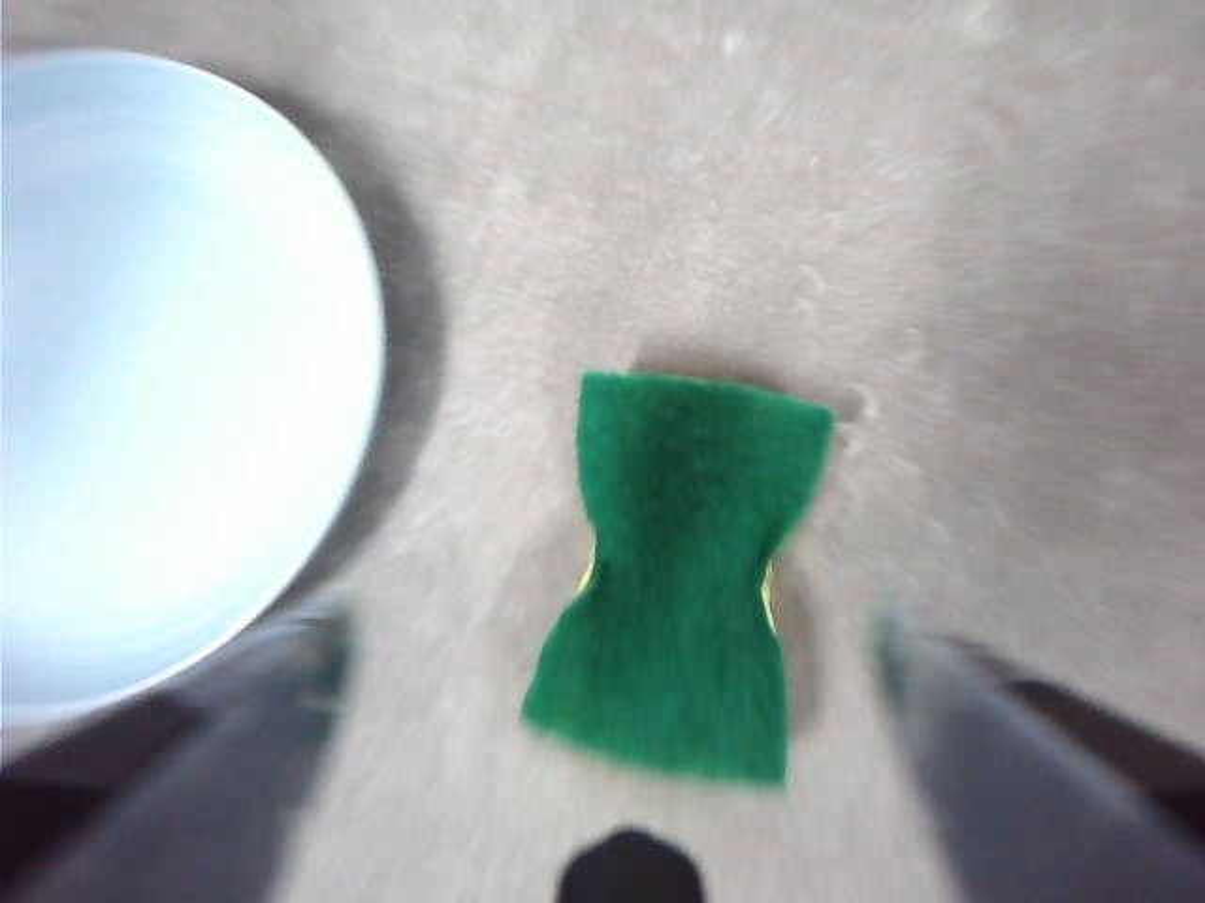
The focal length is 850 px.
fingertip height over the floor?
About 0.118 m
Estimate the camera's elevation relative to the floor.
About 0.253 m
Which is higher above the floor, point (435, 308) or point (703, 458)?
Point (703, 458)
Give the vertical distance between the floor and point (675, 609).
About 0.036 m
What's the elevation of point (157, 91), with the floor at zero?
About 0.024 m
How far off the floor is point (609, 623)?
About 0.031 m
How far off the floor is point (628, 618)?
About 0.032 m
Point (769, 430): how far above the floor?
About 0.036 m
